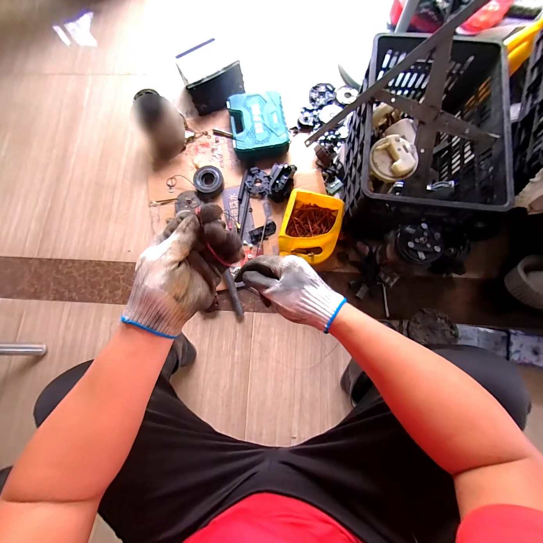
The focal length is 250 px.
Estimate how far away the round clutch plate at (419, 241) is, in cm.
65.6
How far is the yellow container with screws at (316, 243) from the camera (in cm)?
81.3
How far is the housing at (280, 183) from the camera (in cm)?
86.0
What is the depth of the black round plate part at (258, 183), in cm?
89.6
